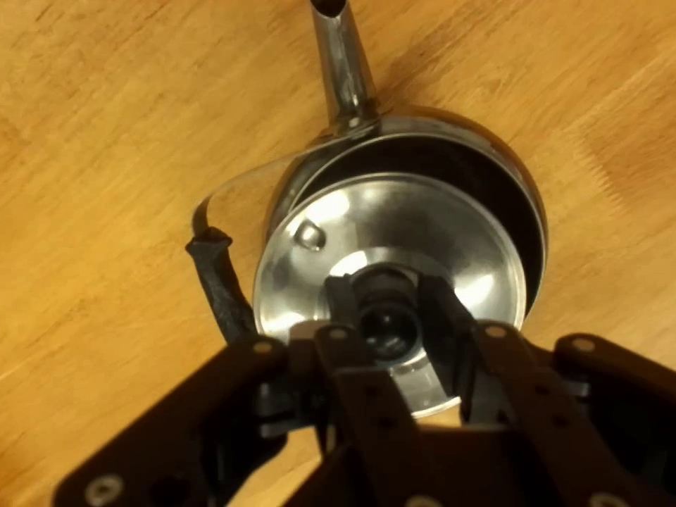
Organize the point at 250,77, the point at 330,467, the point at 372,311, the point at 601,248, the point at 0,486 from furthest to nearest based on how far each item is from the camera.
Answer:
the point at 0,486, the point at 601,248, the point at 250,77, the point at 372,311, the point at 330,467

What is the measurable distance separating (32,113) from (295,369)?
8.32 inches

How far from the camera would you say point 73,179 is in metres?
0.254

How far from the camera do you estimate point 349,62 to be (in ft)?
0.592

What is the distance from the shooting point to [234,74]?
0.791 feet

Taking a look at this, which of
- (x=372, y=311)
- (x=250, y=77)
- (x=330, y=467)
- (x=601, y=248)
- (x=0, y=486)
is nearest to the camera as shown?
(x=330, y=467)

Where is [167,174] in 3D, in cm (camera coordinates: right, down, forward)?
(-8.6, -4.0, 25.3)

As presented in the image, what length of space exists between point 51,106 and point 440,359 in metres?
0.218

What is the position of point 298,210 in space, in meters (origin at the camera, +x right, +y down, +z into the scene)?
(-0.014, -0.015, 0.176)

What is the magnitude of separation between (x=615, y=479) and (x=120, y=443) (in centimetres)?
7.7

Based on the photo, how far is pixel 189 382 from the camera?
105 millimetres

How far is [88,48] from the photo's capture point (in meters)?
0.238

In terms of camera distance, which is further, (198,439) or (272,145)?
(272,145)

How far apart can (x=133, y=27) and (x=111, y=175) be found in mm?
71

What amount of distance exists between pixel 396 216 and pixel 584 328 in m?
0.154

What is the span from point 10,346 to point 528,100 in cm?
30.0

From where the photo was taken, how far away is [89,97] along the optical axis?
24.3cm

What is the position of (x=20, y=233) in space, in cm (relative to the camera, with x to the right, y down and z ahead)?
(-16.8, -1.1, 26.1)

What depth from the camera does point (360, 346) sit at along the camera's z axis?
12.3 centimetres

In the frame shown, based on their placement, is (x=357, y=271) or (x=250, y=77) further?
(x=250, y=77)

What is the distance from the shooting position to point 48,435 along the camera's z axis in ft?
0.965

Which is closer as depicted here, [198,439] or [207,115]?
[198,439]

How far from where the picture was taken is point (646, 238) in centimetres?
26.3
